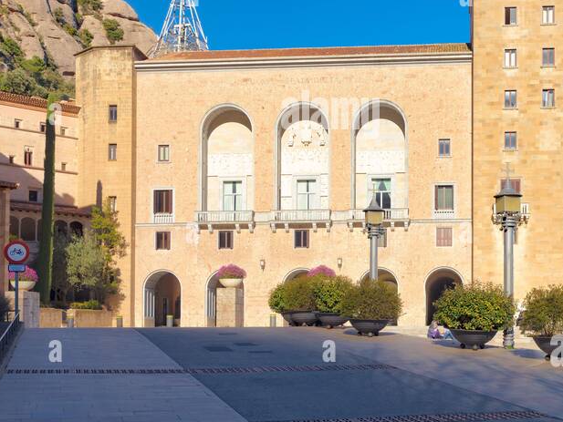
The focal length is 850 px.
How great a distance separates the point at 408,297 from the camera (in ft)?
167

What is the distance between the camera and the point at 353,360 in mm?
19345

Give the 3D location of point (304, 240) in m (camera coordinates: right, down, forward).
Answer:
(1.44, 1.77, 52.72)

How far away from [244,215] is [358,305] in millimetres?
27035

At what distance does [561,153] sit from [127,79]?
27891 millimetres

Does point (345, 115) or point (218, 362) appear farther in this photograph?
point (345, 115)

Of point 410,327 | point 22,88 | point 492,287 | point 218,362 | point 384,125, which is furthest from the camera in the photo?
point 22,88

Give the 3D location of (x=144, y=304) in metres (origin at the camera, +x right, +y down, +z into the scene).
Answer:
(-8.61, 5.89, 54.85)

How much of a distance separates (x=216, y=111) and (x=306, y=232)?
9884mm

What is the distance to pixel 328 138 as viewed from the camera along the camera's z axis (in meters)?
53.4

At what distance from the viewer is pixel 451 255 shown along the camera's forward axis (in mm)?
50703

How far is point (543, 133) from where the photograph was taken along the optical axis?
49.7m

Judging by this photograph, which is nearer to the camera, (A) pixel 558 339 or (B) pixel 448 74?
(A) pixel 558 339

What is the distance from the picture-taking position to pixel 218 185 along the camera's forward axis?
55.8 m

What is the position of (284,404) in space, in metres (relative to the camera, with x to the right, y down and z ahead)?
(0.05, 2.83, 12.71)

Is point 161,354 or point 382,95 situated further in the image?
point 382,95

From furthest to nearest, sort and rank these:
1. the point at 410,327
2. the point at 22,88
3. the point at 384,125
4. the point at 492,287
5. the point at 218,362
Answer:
the point at 22,88 → the point at 384,125 → the point at 410,327 → the point at 492,287 → the point at 218,362

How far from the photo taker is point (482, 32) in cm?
5082

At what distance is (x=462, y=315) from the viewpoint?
871 inches

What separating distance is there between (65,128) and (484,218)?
30.2 meters

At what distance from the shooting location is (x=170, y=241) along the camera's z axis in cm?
5457

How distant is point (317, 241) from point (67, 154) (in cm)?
2030

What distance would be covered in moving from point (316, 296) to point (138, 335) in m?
7.18
